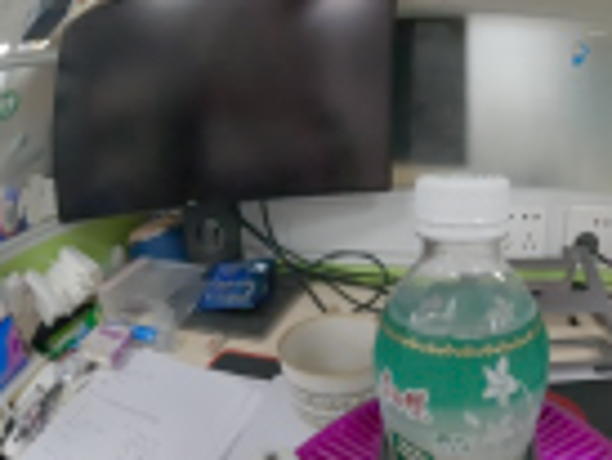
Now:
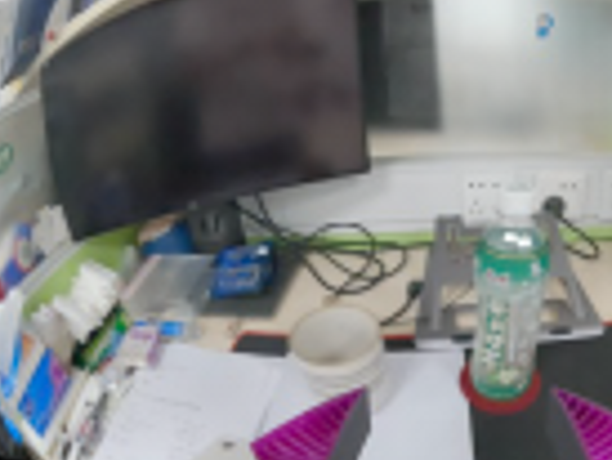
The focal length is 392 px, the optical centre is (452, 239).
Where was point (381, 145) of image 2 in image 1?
[404, 172]
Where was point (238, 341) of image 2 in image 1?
[218, 358]
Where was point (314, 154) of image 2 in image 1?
[333, 163]
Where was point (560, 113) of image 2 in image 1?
[593, 147]
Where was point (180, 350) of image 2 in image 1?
[150, 358]
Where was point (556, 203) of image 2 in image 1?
[589, 239]
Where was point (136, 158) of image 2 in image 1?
[140, 141]
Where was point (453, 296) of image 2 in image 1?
hidden
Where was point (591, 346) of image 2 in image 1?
out of view
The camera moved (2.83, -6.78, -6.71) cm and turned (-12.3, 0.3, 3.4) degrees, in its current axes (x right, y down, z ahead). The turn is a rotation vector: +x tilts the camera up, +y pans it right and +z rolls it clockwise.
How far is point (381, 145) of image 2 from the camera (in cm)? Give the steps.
In image 1: (404, 172)
Lens distortion: small
With the camera's turn undone = (404, 172) rotated by (12.3, -0.3, -3.4) degrees = (392, 84)
Parallax in y = 84 − 145 = -61 px
Pixels from centre = 84 − 239 = -155 px
Depth = (focal length × move down − pixels from centre × move ahead) ÷ parallax = (392 × (-6.78) − (-155) × (-6.71)) ÷ (-61) = (-2657.76 − 1040.05) ÷ (-61) = -3697.81 ÷ (-61) = 60.6 cm
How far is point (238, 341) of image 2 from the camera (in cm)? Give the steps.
In image 1: (218, 358)
Lens distortion: too large to triangulate
Estimated depth ≈ 45.1 cm
